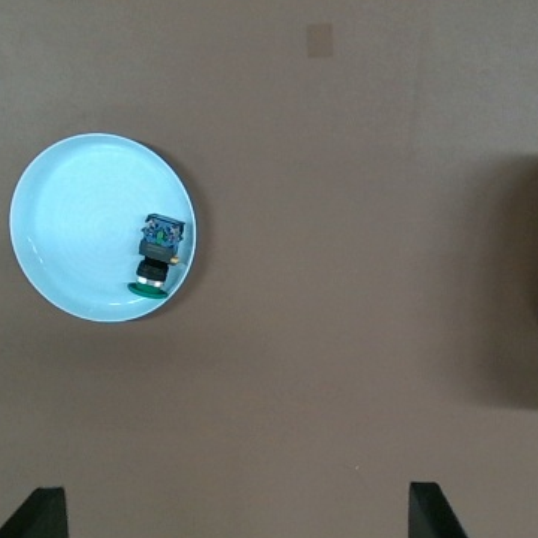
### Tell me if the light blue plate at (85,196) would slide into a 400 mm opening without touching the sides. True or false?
true

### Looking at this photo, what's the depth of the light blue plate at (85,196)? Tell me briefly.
Estimated at 573 mm.

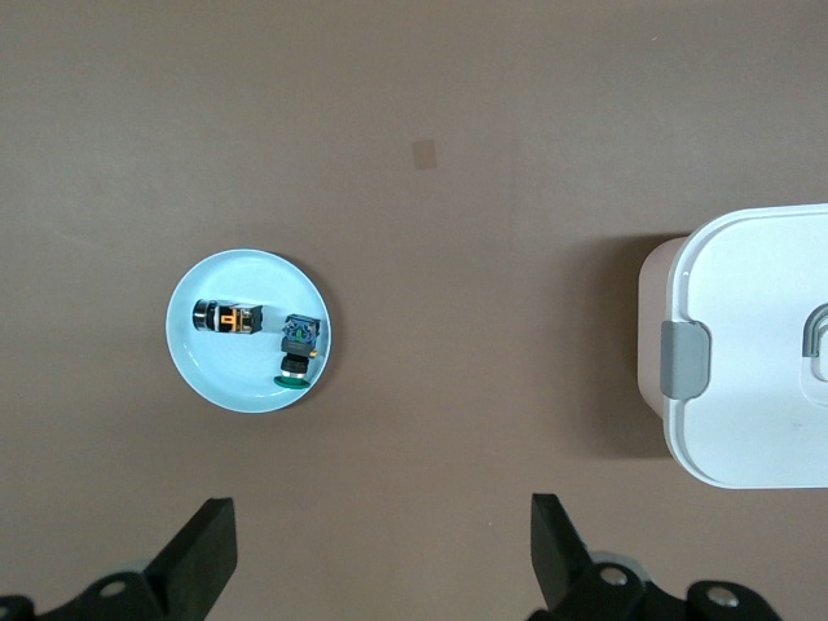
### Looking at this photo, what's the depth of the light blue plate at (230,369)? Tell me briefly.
Estimated at 580 mm.

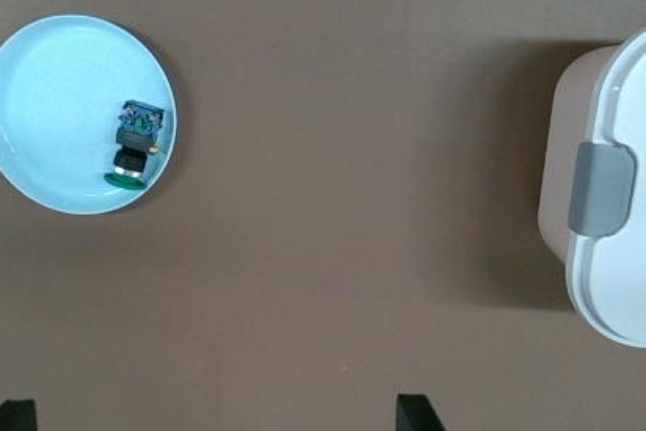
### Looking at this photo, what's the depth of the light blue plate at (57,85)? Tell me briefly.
Estimated at 570 mm.

